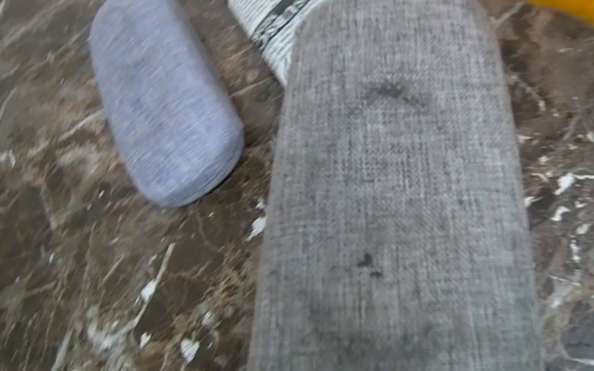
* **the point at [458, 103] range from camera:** 8 cm.
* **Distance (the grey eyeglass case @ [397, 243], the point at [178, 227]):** 18 cm.
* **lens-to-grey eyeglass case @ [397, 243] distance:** 8 cm.
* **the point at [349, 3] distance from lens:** 10 cm.
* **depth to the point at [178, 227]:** 24 cm.
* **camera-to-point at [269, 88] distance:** 25 cm.
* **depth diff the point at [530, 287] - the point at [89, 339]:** -16 cm.
